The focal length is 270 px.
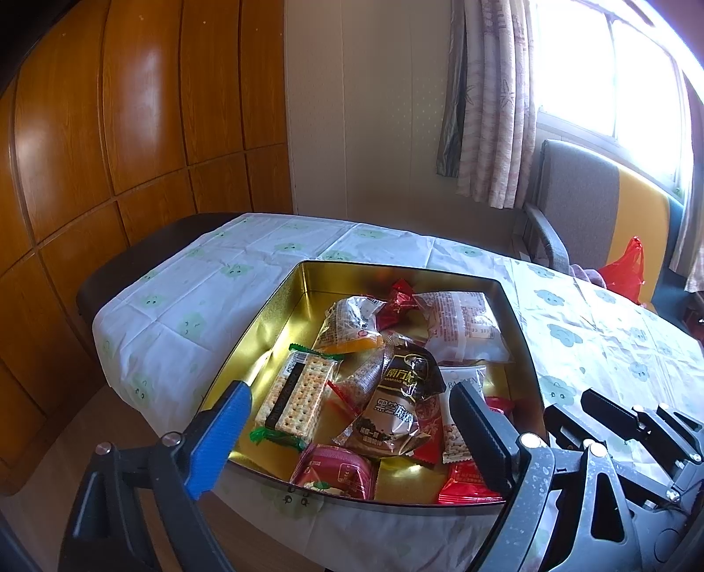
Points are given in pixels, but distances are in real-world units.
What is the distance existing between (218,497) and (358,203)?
159.7cm

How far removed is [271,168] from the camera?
146.0cm

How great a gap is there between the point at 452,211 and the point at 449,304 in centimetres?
124.0

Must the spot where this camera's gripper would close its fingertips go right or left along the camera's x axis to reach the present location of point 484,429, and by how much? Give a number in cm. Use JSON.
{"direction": "right", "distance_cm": 4.6}

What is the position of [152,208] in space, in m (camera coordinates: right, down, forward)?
(-0.830, -0.414, 0.857)

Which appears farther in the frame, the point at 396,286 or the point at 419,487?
the point at 396,286

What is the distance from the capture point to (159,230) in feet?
2.380

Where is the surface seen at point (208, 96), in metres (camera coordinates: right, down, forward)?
(-0.670, -1.001, 0.860)

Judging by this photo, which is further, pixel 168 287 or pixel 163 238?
pixel 163 238

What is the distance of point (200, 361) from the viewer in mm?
290

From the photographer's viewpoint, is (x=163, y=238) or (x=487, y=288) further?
(x=163, y=238)

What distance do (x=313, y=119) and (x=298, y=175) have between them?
40.2 cm

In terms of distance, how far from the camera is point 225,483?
7.23 inches

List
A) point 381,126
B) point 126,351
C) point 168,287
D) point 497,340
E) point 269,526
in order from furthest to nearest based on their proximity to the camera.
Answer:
point 381,126
point 168,287
point 126,351
point 497,340
point 269,526

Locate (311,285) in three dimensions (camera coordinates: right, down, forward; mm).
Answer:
(-55, -31, 385)

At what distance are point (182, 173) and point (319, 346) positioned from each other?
1166 mm

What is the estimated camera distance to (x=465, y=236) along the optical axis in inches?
53.35

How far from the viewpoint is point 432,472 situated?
0.617ft

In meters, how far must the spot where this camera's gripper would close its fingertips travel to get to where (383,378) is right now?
0.101

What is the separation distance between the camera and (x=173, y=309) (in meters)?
0.372

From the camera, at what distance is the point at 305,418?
211mm

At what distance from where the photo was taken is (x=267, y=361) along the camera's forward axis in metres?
0.290

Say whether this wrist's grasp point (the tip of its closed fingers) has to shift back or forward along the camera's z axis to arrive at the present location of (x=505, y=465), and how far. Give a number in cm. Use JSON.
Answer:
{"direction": "back", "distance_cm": 7.1}

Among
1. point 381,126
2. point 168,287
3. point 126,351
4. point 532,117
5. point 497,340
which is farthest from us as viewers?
point 381,126

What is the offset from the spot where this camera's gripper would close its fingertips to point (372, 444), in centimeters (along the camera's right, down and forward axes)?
(1.8, 7.1, 5.8)

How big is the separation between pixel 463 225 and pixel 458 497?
1.413m

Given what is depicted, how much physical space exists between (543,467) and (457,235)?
1497 millimetres
